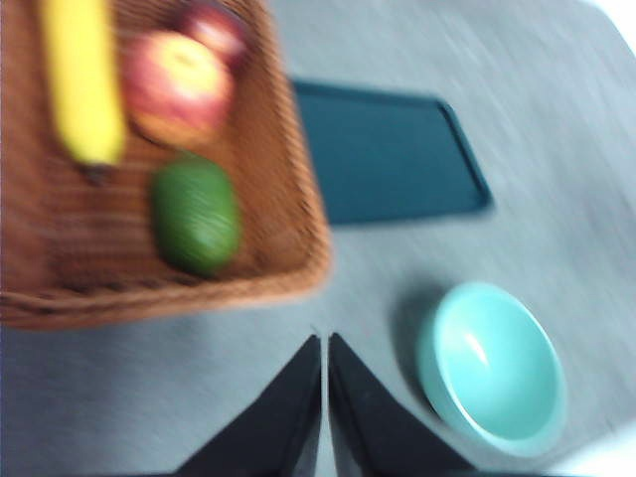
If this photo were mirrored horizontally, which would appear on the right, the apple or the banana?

the banana

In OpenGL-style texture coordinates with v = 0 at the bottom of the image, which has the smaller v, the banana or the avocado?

the avocado

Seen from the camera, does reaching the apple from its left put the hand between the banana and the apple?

yes

